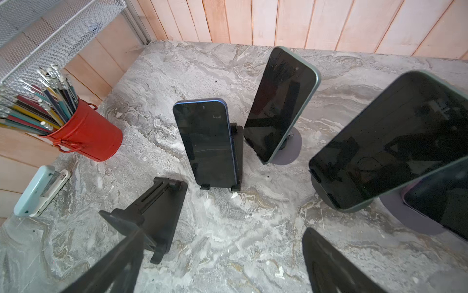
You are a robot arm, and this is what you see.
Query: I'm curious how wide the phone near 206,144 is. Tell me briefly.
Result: The phone near 206,144 has a width of 7.2 centimeters.
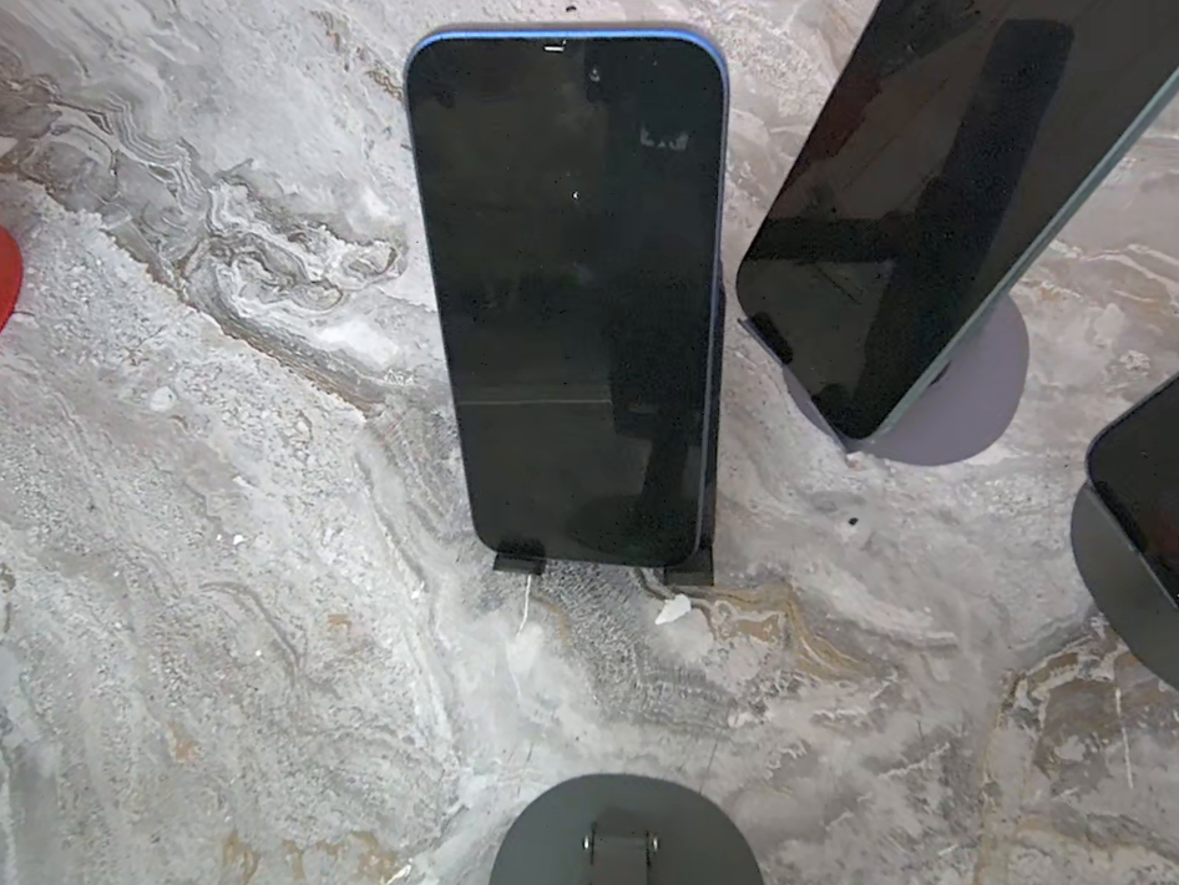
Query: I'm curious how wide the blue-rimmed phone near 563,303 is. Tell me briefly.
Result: The blue-rimmed phone near 563,303 has a width of 7.2 centimeters.
